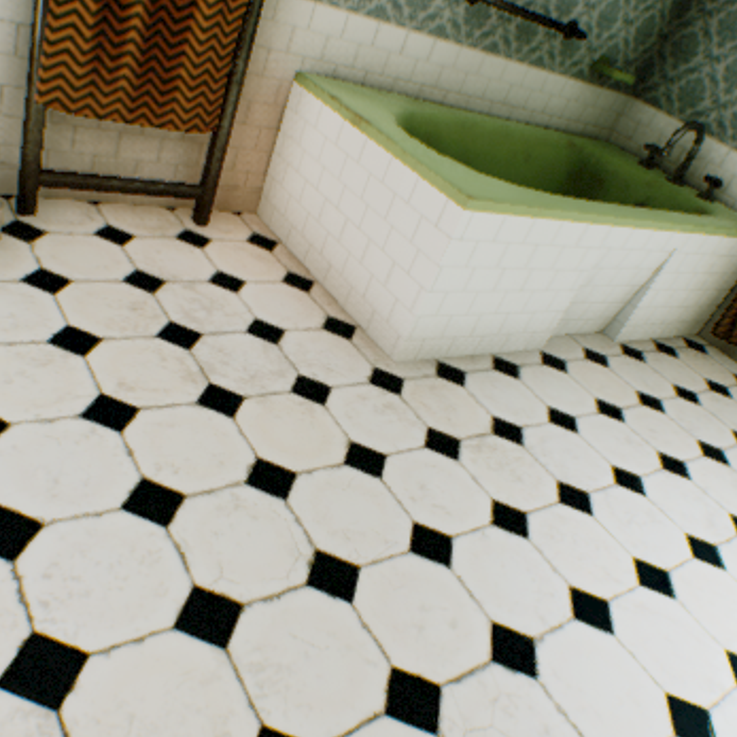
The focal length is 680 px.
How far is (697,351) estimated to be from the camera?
189 inches

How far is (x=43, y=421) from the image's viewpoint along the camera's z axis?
210cm

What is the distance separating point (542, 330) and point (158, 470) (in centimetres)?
239

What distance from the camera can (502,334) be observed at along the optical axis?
3.58 meters

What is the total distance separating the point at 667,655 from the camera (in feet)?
7.49

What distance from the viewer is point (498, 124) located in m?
4.50

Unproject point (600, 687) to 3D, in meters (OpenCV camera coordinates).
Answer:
(0.69, 0.95, 2.07)

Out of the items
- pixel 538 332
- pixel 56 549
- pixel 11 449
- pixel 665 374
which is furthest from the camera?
pixel 665 374

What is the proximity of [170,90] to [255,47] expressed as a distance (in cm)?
60

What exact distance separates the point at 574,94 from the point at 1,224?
3.95 meters

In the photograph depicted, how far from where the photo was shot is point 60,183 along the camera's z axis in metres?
3.08

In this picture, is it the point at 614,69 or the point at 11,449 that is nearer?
the point at 11,449

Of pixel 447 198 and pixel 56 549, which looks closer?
pixel 56 549

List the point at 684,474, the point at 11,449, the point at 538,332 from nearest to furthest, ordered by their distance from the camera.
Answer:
1. the point at 11,449
2. the point at 684,474
3. the point at 538,332

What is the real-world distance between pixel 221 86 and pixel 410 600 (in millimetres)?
2469

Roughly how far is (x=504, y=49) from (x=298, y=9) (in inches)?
60.2

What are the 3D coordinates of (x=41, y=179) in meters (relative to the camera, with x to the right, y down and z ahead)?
(-1.49, -0.86, 3.02)

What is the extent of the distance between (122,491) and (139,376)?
0.57 meters

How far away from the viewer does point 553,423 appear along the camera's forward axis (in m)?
3.26

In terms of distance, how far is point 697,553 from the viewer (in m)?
2.82

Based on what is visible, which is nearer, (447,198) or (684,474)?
(447,198)

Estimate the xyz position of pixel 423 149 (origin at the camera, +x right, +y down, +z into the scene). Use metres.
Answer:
(0.25, -1.02, 3.19)

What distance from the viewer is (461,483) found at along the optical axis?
2.63m
